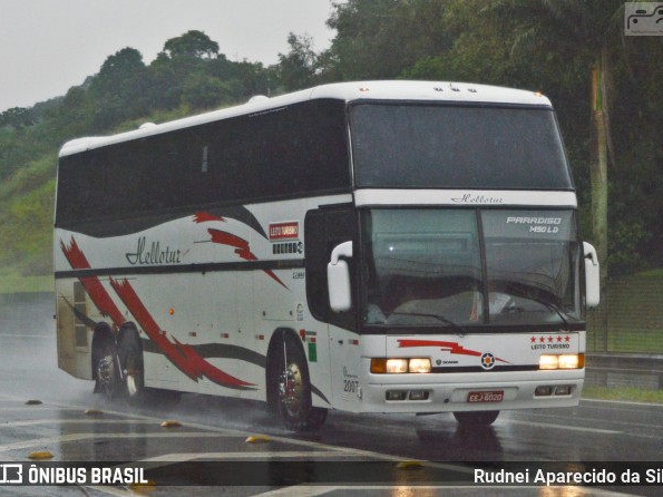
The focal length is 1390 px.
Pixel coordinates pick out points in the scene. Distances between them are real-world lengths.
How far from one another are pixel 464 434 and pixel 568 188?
9.62 ft

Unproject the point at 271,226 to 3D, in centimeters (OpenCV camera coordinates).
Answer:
(-70, -25, 1621)

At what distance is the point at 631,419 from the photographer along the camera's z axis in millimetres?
17021

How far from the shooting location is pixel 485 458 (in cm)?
1293

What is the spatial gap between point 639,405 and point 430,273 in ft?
22.3

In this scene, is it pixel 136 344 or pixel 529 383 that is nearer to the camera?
pixel 529 383

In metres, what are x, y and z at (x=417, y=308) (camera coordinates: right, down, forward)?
(0.85, 0.59, 13.83)

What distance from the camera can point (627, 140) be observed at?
4900 cm

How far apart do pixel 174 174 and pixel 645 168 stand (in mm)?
32388

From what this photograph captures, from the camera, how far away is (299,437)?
15118mm

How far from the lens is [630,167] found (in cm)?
4863

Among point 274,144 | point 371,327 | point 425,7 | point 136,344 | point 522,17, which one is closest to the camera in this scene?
point 371,327

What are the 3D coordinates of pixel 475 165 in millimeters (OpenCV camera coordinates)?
(1497, -864, 14519)

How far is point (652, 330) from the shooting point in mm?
26202

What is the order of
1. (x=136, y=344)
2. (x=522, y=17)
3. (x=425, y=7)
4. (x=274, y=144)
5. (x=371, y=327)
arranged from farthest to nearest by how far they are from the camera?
(x=425, y=7), (x=522, y=17), (x=136, y=344), (x=274, y=144), (x=371, y=327)

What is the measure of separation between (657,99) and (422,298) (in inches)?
1327

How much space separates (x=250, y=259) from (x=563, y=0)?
24.2 metres

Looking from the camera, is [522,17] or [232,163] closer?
[232,163]

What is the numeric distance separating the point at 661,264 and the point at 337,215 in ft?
135

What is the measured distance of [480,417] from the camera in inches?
629

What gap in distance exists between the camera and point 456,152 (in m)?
14.6

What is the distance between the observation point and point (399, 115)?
14615mm
